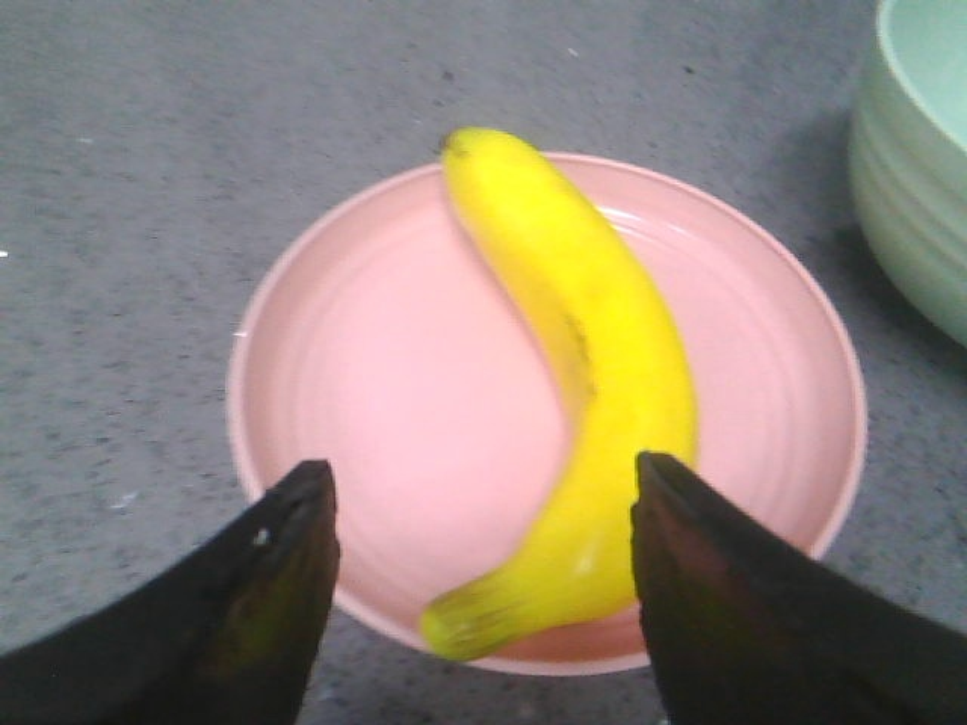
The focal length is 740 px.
(1) What depth would a depth sensor at the camera report for the plate at 378,408, in meters?
Solution: approximately 0.253 m
(2) Looking at the image, is the plate at 378,408 situated on the gripper's left or right?
Solution: left
